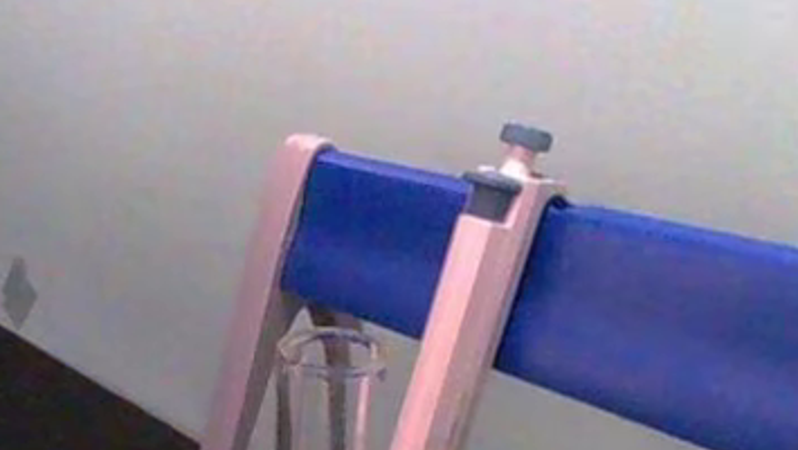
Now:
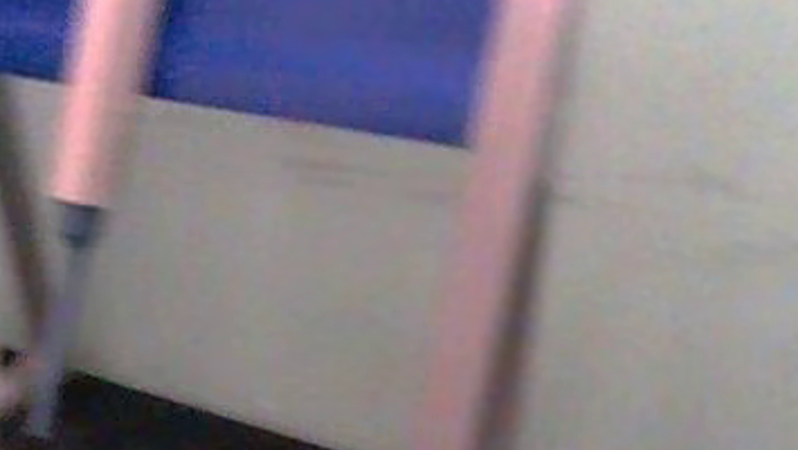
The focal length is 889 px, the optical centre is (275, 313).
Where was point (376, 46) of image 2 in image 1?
[772, 369]
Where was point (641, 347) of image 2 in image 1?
out of view
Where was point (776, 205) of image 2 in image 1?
out of view
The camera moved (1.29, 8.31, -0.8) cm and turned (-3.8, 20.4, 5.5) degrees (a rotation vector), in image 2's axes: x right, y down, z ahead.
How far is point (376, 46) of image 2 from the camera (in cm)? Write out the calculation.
In image 1: (772, 369)
Lens distortion: small
Corrected for the turn = (772, 369) rotated by (3.8, -20.4, -5.5) degrees = (413, 278)
Parallax in y = 278 - 46 = 232 px
Pixels from centre = 278 - 313 = -35 px
Depth = (focal length * move down - pixels from centre * move ahead) / parallax = (889 * 8.31 - (-35) * (-0.8)) / 232 = (7387.59 - 28) / 232 = 7359.59 / 232 = 31.7 cm
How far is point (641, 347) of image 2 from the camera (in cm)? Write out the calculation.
In image 1: out of view, so can't triangulate
Depth by eye: about 42.2 cm
